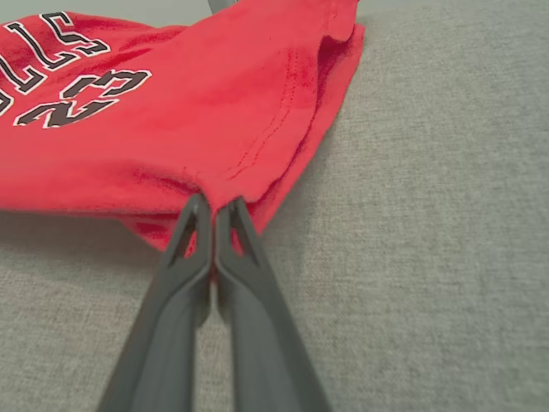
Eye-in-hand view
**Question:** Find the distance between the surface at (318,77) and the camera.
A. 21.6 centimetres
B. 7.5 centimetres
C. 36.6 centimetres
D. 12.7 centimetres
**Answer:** A

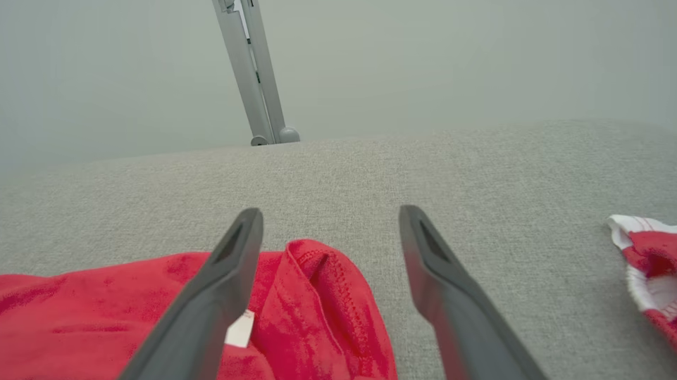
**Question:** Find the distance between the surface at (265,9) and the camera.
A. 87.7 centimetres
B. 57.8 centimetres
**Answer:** B

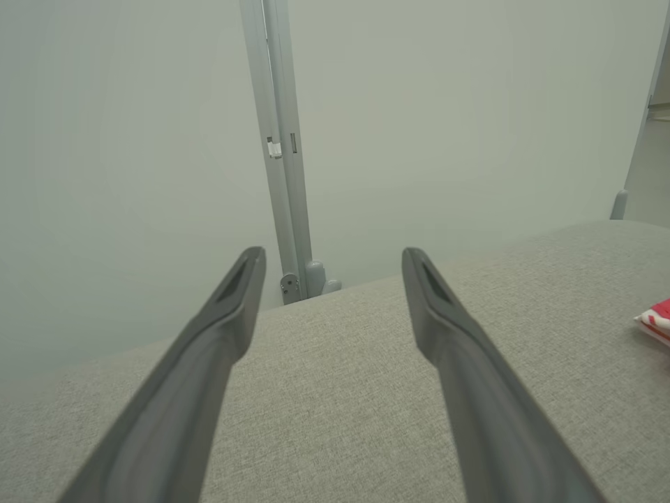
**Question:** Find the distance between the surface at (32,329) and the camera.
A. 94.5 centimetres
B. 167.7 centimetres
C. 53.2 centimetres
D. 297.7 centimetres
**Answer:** C

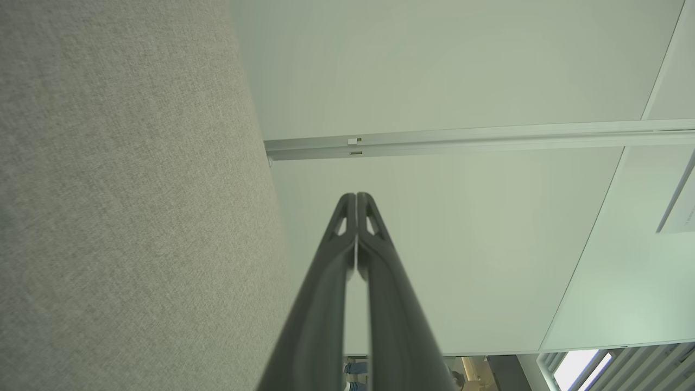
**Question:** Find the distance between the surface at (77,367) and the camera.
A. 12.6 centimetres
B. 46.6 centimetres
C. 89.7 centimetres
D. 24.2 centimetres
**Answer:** A

